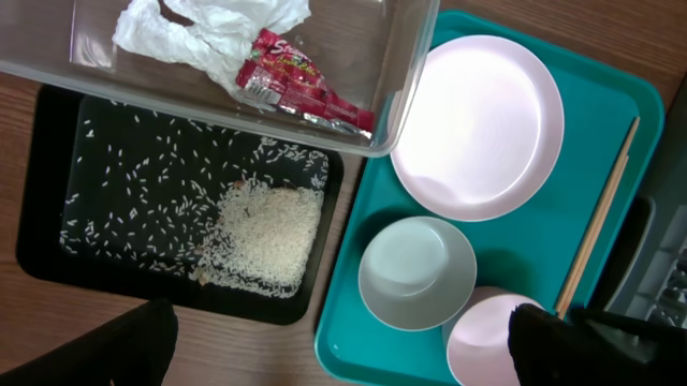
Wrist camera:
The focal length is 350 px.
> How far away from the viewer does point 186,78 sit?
33.0cm
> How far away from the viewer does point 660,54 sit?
38.2cm
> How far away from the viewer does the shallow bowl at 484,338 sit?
39.7cm
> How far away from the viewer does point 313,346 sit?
38.3cm
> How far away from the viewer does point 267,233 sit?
36.7cm
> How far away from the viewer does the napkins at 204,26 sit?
29.4cm
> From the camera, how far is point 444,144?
36.8cm
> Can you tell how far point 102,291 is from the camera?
34.9cm
